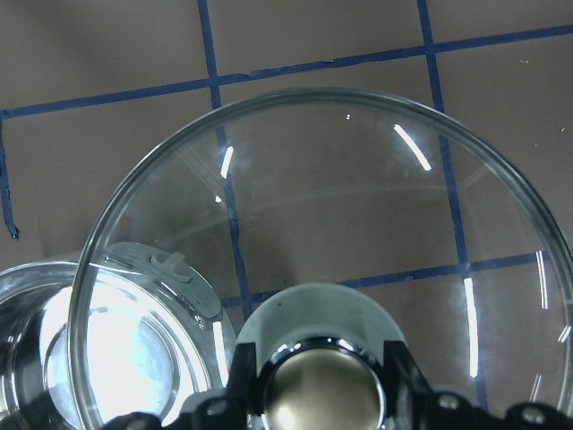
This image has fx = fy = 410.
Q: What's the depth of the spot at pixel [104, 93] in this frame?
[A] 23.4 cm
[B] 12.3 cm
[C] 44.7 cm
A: C
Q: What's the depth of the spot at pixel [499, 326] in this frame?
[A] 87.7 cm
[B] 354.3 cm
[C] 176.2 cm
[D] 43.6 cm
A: D
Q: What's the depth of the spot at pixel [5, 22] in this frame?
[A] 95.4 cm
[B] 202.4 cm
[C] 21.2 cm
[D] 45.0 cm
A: D
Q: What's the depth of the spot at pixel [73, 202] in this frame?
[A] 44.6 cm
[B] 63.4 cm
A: A
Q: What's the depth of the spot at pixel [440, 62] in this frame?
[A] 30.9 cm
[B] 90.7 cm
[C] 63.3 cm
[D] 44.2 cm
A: D
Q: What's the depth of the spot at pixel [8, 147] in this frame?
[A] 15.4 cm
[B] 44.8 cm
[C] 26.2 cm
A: B
